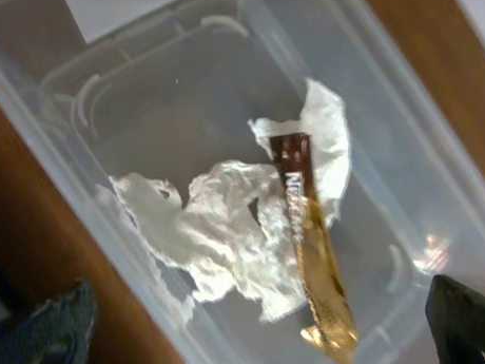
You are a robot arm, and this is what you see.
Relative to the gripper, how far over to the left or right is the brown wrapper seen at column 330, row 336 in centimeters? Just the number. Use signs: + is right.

4.9

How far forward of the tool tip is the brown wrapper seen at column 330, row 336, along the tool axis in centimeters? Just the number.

10.2

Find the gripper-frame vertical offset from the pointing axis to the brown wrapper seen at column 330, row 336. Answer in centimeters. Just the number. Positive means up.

-14.3

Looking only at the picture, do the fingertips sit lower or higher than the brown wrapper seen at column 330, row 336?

higher

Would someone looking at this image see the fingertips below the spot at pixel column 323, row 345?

no

